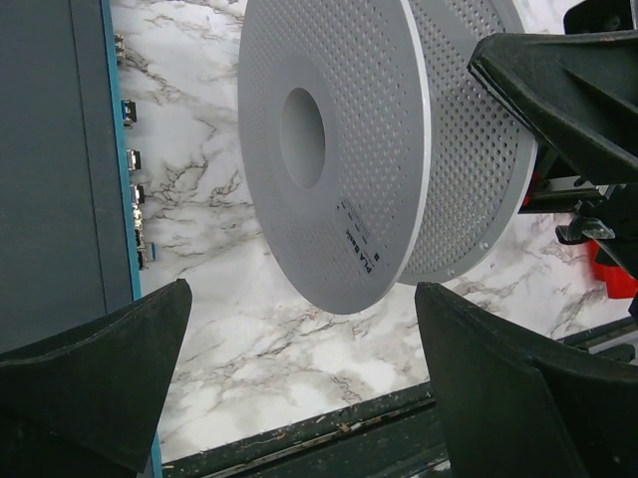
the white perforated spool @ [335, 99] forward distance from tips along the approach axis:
0.08 meters
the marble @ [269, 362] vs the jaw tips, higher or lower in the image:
Lower
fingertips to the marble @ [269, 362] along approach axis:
0.05 meters
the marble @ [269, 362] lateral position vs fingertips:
Left 0.04 meters
